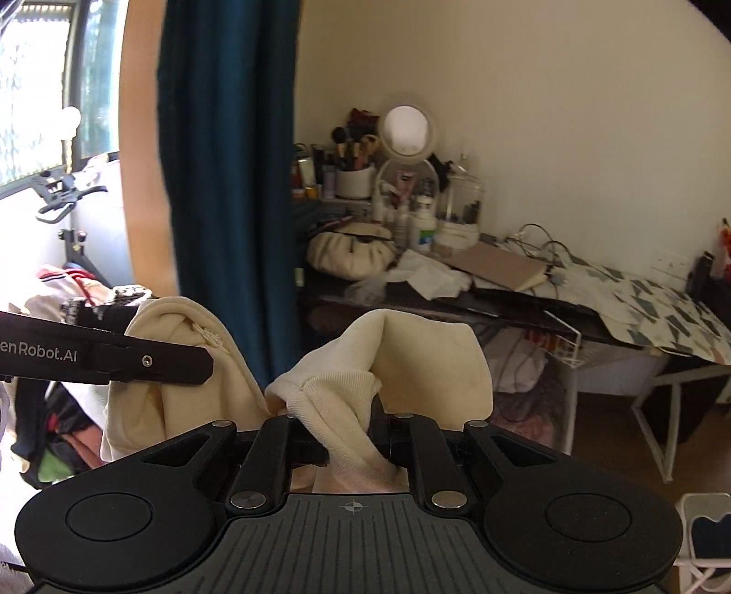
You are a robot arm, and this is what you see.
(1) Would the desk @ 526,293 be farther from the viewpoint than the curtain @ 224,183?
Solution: Yes.
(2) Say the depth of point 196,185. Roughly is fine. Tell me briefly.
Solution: It's about 555 mm away.
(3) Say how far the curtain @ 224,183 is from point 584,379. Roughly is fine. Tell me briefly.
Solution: About 1747 mm.
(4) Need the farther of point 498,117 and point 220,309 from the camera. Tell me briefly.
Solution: Point 498,117, it's more distant.
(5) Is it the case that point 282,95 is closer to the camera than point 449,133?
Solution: Yes.
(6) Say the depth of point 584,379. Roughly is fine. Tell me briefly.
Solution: Somewhere near 1415 mm.
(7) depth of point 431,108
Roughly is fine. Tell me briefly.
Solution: It's 1057 mm away.
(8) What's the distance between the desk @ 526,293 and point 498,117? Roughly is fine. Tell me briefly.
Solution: Around 721 mm.
